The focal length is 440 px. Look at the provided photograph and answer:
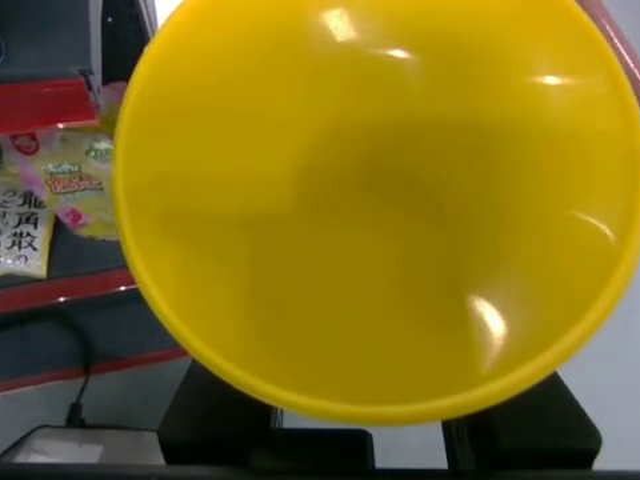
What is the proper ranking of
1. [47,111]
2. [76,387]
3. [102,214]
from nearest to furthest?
[47,111], [102,214], [76,387]

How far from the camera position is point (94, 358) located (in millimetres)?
1066

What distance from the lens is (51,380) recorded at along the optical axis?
1067 mm

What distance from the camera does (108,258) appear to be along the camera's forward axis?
0.724 m

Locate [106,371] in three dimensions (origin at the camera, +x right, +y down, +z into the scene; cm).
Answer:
(-54.1, 33.2, 109.6)

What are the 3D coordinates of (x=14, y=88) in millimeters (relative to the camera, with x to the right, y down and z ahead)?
(-243, -120, 343)

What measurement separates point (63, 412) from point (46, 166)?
2.389 ft

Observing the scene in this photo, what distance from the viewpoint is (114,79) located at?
63.3cm

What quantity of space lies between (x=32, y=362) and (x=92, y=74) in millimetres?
952

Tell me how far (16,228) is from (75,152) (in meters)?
0.210

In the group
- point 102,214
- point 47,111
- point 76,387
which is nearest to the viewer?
point 47,111

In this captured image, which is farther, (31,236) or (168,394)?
(168,394)

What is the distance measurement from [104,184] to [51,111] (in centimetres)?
28.6

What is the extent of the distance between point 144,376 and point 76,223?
582 millimetres

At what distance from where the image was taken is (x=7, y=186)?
0.723 metres

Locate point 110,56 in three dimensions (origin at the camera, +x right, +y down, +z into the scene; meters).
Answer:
(-0.294, -0.256, 0.606)

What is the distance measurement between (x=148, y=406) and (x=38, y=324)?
33.8 cm

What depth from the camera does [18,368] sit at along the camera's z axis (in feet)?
3.393

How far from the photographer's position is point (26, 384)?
104.9 centimetres

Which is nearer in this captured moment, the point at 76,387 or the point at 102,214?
the point at 102,214

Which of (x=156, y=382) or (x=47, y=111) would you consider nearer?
(x=47, y=111)

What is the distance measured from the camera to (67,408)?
41.60 inches

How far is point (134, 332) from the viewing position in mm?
1093
